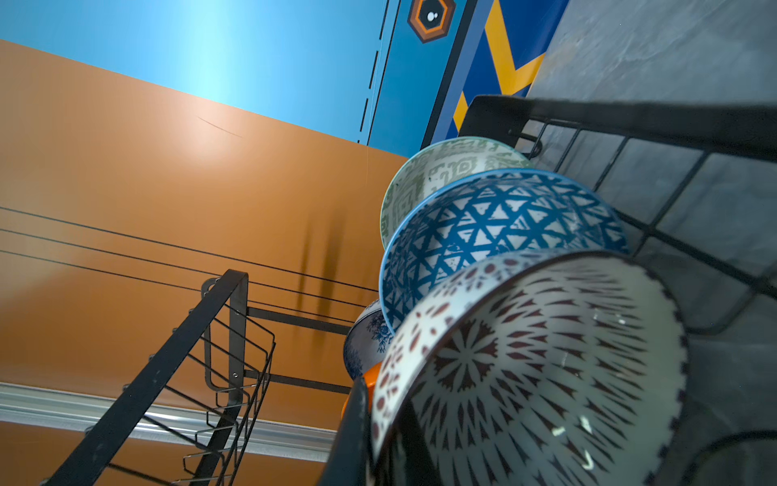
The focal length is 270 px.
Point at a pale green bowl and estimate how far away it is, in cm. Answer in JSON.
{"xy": [442, 173], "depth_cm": 20.6}
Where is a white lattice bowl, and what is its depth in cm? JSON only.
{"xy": [546, 358], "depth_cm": 12.2}
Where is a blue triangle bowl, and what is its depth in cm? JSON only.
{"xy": [484, 218], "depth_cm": 13.8}
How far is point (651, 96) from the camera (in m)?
0.148
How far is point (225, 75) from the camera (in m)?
0.299
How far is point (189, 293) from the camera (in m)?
0.438
